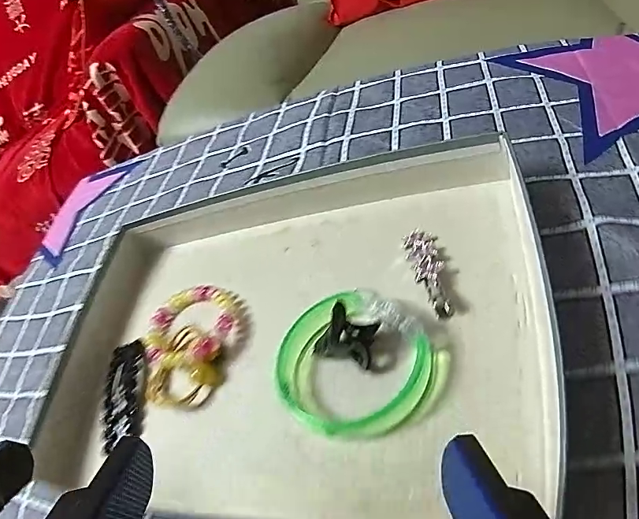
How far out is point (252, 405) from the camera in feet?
0.796

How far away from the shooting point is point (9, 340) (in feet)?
1.320

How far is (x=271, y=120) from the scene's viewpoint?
0.455m

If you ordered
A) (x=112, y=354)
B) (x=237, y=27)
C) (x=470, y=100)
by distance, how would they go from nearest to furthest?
(x=112, y=354) < (x=470, y=100) < (x=237, y=27)

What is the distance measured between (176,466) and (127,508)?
159mm

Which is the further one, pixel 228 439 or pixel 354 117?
pixel 354 117

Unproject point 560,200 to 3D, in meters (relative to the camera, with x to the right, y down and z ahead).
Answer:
(0.139, -0.037, 0.256)

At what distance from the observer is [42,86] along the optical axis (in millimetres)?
1458

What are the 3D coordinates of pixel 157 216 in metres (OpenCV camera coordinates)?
(-0.122, -0.035, 0.353)

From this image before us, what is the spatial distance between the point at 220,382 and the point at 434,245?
14.2cm

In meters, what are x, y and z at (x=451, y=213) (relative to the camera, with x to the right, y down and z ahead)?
(0.078, -0.029, 0.281)

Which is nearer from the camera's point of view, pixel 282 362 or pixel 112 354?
pixel 282 362

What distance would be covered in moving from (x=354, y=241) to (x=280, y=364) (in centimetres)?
9.4

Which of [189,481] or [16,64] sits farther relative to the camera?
[16,64]

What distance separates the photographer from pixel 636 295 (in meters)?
0.200

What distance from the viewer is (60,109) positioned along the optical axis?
1381 millimetres

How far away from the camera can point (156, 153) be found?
20.70 inches

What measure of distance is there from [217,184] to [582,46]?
13.62 inches

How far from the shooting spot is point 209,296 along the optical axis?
0.993 ft

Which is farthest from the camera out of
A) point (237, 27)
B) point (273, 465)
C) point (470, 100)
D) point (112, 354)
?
point (237, 27)

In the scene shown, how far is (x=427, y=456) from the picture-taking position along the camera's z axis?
0.630ft

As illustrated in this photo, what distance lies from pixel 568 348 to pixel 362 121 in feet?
0.826

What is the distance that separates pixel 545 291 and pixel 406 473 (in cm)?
9.8
